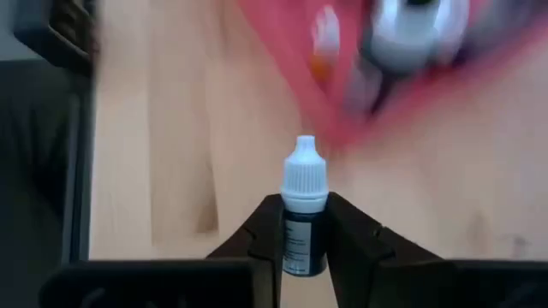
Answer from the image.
What's the depth of the cap seen at (305, 191) in this frame? Report lengths in centimeters. Return JSON. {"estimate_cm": 9.0}
Tell me how long the cap seen at (305, 191) is, end to end. Report lengths in centimeters. Return JSON. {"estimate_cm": 2.7}
How much is the width of the cap seen at (305, 191)? Report lengths in centimeters. Return JSON. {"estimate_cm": 1.5}
